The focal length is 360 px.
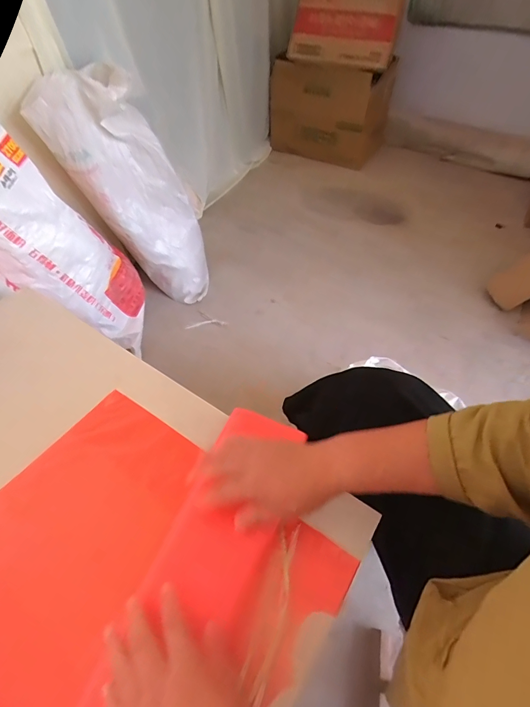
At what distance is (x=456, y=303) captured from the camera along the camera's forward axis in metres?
1.261

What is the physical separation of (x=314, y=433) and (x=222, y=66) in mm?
1574

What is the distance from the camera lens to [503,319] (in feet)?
3.950

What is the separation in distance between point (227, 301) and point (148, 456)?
2.806ft

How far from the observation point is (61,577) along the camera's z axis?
0.438 m

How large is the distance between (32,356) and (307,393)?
0.524 metres

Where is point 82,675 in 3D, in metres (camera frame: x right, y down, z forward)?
(-0.193, 0.342, 0.381)

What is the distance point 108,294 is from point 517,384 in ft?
4.076

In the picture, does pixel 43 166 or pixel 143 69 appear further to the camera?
pixel 143 69

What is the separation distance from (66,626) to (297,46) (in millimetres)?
1785

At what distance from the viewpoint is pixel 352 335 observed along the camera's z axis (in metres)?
1.229

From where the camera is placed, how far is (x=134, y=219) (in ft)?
3.405

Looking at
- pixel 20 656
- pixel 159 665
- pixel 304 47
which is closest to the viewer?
pixel 159 665

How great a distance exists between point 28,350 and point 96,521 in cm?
37.8

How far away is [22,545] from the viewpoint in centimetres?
44.7

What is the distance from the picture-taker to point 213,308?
129.3cm

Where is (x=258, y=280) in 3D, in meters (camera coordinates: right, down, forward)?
(-0.024, -0.277, 1.364)

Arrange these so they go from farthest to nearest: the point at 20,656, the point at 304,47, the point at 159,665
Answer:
the point at 304,47 → the point at 20,656 → the point at 159,665

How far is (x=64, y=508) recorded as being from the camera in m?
0.479

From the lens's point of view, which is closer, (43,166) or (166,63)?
(43,166)

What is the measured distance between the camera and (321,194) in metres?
1.642

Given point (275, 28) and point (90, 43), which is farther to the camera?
point (275, 28)

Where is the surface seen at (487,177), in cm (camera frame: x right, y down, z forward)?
(96.3, -76.3, 155.5)
